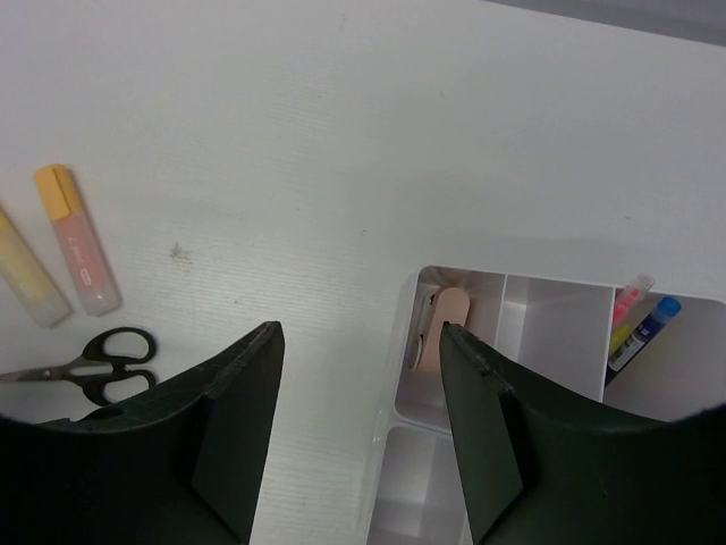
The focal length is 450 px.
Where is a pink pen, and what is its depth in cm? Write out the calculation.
Location: (84, 260)
Edges: (48, 165), (105, 312)
Apparent size = √((105 - 48)² + (312 - 165)²) = 158 px
Real size ≈ 11.6 cm
Distance from the camera = focal length · real size / apparent size = 450 · 11.6 / 158 = 33.0 cm
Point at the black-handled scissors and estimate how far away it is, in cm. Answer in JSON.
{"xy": [94, 357], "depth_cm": 32.2}
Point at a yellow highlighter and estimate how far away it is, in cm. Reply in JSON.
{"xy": [31, 284], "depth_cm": 32.2}
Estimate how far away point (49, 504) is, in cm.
4.6
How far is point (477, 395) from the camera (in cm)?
9.9
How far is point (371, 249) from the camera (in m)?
0.344
